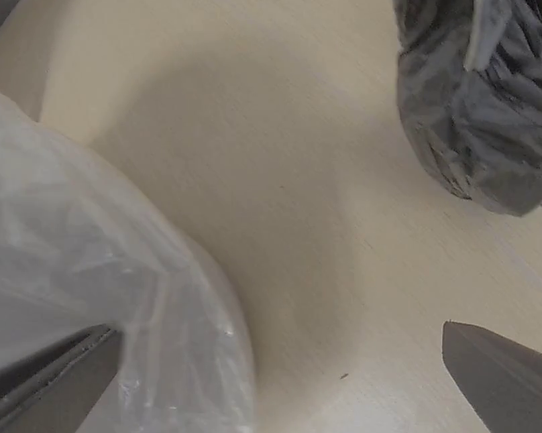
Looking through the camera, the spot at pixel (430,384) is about 188 millimeters away.
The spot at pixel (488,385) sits 74 millimeters from the camera.
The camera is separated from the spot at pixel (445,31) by 88 millimeters.
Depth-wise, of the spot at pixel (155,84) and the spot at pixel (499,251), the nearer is the spot at pixel (499,251).
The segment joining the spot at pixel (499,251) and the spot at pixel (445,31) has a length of 145 millimeters.
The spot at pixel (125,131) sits 320 millimeters from the camera.
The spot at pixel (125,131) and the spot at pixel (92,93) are 86 millimeters apart.
